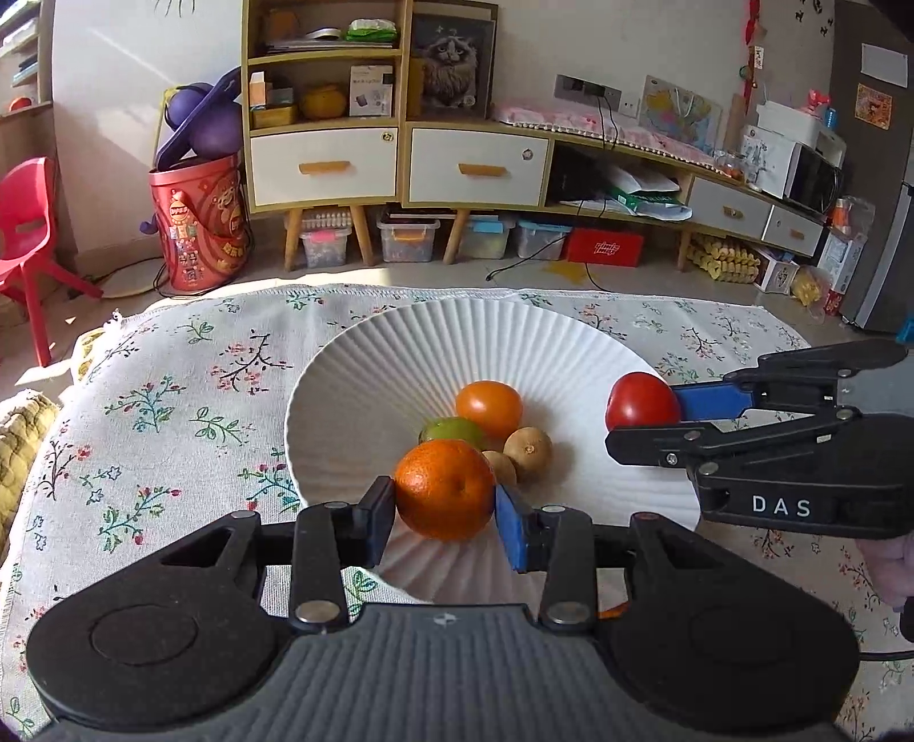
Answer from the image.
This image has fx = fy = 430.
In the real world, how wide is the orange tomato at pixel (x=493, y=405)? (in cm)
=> roughly 3.6 cm
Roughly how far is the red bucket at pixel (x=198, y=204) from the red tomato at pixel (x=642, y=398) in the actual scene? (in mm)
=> About 1087 mm.
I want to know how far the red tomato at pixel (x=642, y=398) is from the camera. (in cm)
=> It's about 17.6 cm away.
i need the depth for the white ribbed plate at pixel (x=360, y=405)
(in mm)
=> Roughly 216 mm from the viewpoint.
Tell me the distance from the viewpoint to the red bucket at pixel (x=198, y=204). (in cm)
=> Close to 86.1 cm.
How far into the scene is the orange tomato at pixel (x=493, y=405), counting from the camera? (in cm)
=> It's 22.1 cm away.
